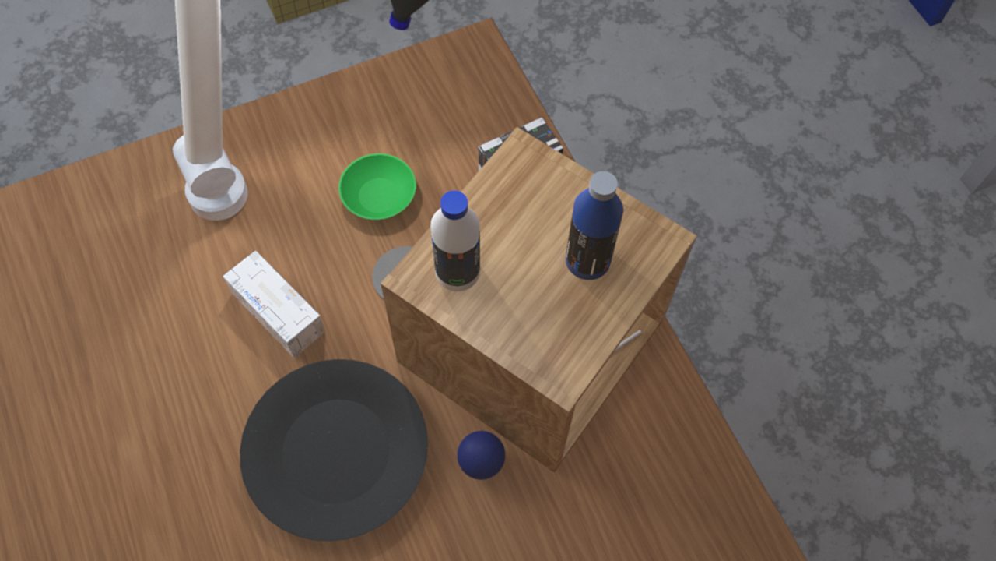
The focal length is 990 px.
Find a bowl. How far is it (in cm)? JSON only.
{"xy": [377, 186], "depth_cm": 158.8}
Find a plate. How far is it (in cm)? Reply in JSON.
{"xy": [333, 449], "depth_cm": 139.5}
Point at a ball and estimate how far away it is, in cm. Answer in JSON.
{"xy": [481, 455], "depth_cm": 133.1}
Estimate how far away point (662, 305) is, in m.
1.427
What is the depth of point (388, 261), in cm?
152.9
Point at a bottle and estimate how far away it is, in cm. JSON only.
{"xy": [594, 227], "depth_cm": 111.7}
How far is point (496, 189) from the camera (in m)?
1.288
